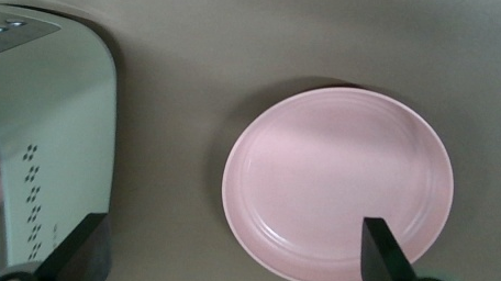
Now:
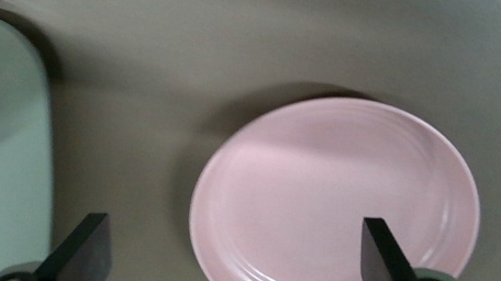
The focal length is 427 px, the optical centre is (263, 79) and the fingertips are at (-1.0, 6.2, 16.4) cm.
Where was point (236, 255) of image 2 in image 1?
[258, 219]
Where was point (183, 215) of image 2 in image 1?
[216, 185]
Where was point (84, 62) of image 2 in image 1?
[143, 59]
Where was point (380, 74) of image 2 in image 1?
[374, 70]
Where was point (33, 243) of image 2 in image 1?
[99, 200]
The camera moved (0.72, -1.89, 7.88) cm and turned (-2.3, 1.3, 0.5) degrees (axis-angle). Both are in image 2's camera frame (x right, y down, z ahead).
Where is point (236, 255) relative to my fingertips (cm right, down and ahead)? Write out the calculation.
In image 1: (258, 219)
Lens distortion: small
Corrected for the turn = (258, 219) rotated by (2.3, -1.3, -0.5) degrees = (250, 200)
Disparity in y = 200 - 255 = -55 px
Pixels from centre = 200 - 79 = 121 px
Depth = (focal length * move down - pixels from centre * move ahead) / disparity = (427 * (-1.89) - 121 * 7.88) / (-55) = (-807.03 - 953.48) / (-55) = -1760.51 / (-55) = 32.0 cm
Right of the camera = (x - centre x) * depth / focal length = (236 - 263) * 32.0 / 427 = -2.0 cm
Down from the camera = (y - centre y) * depth / focal length = (255 - 79) * 32.0 / 427 = 13.2 cm
Offset = (right, down, depth) - fingertips = (-2.0, 13.2, 32.0) - (-1.0, 6.2, 16.4) = (-1.0, 7.0, 15.6) cm
Between the fingers? no
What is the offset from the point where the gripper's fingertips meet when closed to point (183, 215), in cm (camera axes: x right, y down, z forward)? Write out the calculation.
In image 1: (216, 185)
Lens distortion: small
Corrected for the turn = (216, 185) rotated by (2.3, -1.3, -0.5) degrees = (207, 168)
Disparity in y = 168 - 215 = -47 px
Pixels from centre = 168 - 79 = 89 px
Depth = (focal length * move down - pixels from centre * move ahead) / disparity = (427 * (-1.89) - 89 * 7.88) / (-47) = (-807.03 - 701.32) / (-47) = -1508.35 / (-47) = 32.1 cm
Right of the camera = (x - centre x) * depth / focal length = (183 - 263) * 32.1 / 427 = -6.0 cm
Down from the camera = (y - centre y) * depth / focal length = (215 - 79) * 32.1 / 427 = 10.2 cm
Offset = (right, down, depth) - fingertips = (-6.0, 10.2, 32.1) - (-1.0, 6.2, 16.4) = (-5.0, 4.0, 15.7) cm
Between the fingers? no
